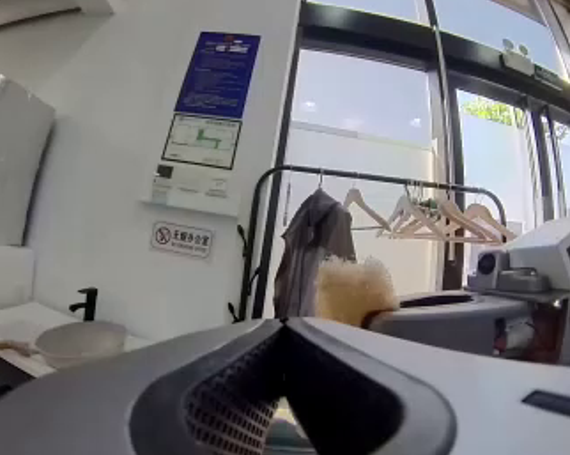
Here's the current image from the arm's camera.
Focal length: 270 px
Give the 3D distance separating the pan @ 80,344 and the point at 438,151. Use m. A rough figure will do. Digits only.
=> 1.9
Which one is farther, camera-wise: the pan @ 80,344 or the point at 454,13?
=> point at 454,13
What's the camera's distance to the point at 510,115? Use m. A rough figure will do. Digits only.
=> 1.5
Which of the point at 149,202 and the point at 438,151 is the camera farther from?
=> point at 438,151
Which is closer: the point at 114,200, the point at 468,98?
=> point at 114,200
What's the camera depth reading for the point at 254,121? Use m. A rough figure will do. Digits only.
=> 1.0
